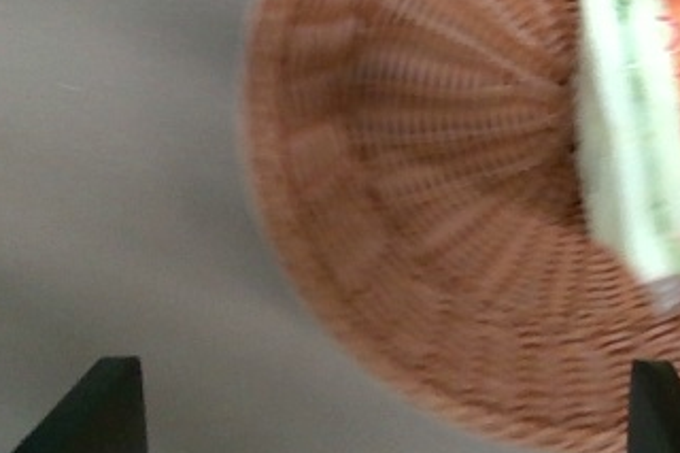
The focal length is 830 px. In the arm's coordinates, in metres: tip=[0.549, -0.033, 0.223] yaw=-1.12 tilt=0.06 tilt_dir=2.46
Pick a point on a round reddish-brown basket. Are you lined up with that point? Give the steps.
Round reddish-brown basket: at (413, 58)
Where the gripper would land: (451, 132)
Offset right in the image ≈ -0.016 m
Offset up in the image ≈ 0.033 m
Image right, in the arm's axes = (cos(yaw), sin(yaw)) = (cos(-1.12), sin(-1.12)) = (0.436, -0.900)
Image up, in the arm's axes = (-sin(yaw), cos(yaw)) = (0.900, 0.436)
Move = offset right × image right + offset up × image up = -0.016 × (0.436, -0.900) + 0.033 × (0.900, 0.436) = (0.023, 0.029) m
New position = tip + move = (0.549, -0.033) + (0.023, 0.029) = (0.572, -0.004) m
Distance to move = √(0.023² + 0.029²) = 0.037 m
Lined up (within 0.02 m)? 0.037 ≥ 0.02, so no
